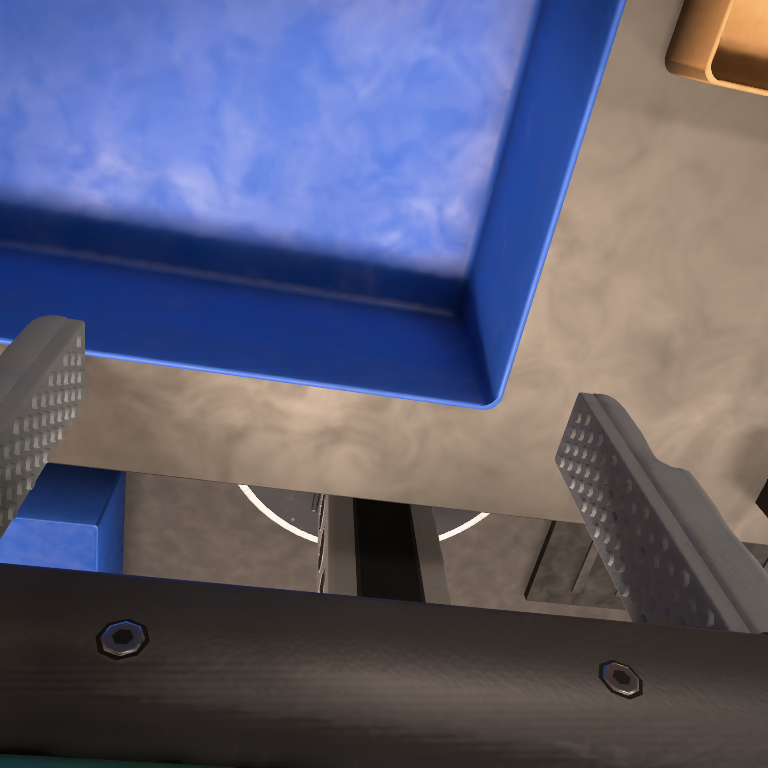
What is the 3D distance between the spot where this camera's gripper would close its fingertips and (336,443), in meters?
0.401

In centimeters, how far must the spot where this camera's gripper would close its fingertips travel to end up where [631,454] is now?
6.5

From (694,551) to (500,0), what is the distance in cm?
39.0

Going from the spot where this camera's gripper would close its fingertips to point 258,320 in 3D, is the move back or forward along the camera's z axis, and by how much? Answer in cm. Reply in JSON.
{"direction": "forward", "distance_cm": 27.8}

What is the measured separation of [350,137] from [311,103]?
0.031 m

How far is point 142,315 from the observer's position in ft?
1.369

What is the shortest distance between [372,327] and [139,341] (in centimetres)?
14.9

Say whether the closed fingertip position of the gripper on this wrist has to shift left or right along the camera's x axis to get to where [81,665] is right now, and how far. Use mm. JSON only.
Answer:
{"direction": "left", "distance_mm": 16}

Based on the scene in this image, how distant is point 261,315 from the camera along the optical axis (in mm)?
450

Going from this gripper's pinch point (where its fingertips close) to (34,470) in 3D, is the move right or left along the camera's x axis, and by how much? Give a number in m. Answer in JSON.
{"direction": "left", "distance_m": 0.054}

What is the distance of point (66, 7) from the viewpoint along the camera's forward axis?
405 mm

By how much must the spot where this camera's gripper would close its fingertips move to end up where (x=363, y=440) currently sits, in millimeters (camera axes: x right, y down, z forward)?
(-6, 42, 398)

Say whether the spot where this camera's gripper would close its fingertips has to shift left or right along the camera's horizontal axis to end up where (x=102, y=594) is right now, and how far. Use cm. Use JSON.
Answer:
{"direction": "left", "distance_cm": 1.8}

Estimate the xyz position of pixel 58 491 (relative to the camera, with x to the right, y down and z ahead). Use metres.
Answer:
(-0.651, 0.215, 1.428)

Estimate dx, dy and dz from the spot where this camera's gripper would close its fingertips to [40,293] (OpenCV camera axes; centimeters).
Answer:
(-19.0, -5.5, 25.2)

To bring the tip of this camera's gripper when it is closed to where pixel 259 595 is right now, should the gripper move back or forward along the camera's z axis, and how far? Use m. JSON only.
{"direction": "back", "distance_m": 0.089}

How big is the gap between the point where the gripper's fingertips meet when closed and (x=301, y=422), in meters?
0.391

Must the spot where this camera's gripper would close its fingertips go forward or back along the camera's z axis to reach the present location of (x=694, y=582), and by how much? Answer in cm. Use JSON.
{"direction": "back", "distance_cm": 5.0}

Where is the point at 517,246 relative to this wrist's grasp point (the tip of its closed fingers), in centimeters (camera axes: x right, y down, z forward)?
(8.5, -7.9, 23.5)

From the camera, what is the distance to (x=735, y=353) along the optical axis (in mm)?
547
